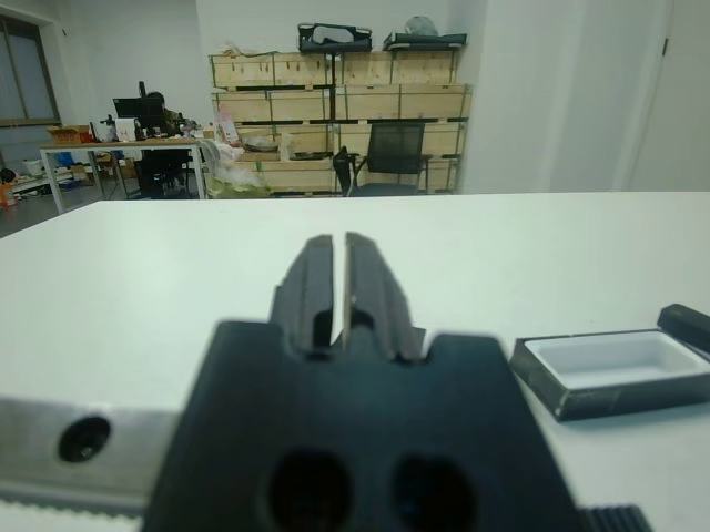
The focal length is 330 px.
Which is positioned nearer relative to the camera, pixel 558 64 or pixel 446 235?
pixel 446 235

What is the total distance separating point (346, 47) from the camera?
2.458 meters

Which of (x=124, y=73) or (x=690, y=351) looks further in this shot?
(x=124, y=73)

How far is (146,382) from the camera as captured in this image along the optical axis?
0.715ft

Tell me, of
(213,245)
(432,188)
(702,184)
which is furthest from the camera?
(432,188)

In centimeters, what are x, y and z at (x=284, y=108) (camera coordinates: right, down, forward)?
(-42.1, -131.7, 269.7)

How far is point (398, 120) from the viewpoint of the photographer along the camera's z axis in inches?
87.63

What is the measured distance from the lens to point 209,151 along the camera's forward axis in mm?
2585

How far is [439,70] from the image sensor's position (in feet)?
8.125

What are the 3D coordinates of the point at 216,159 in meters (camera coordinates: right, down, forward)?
(-0.905, -0.829, 2.493)

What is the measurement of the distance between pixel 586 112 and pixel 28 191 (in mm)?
5502

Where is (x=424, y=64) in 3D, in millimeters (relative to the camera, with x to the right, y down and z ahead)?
(671, -1540, 2479)

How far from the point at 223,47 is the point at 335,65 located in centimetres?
104.6

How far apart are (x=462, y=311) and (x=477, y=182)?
2.431 metres

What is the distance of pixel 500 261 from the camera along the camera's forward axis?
1.252ft

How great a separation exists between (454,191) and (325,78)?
1.355 metres

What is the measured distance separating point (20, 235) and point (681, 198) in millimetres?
1206

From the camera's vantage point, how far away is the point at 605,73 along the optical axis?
201.5 centimetres

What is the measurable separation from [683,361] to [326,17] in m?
3.241

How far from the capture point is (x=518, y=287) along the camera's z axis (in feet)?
1.060

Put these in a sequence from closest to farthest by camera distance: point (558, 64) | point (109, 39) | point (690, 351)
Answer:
1. point (690, 351)
2. point (558, 64)
3. point (109, 39)

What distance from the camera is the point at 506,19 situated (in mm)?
2026

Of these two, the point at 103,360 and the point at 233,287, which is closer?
the point at 103,360
